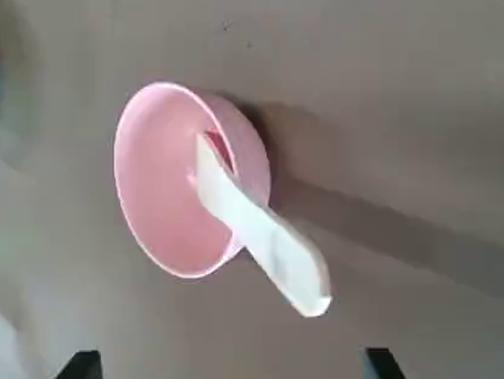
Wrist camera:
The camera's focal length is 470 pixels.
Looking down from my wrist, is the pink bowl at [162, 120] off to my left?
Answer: yes
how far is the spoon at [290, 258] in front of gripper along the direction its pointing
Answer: 2.3cm
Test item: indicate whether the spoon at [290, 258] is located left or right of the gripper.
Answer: right
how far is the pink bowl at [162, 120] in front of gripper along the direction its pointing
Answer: 17.3cm
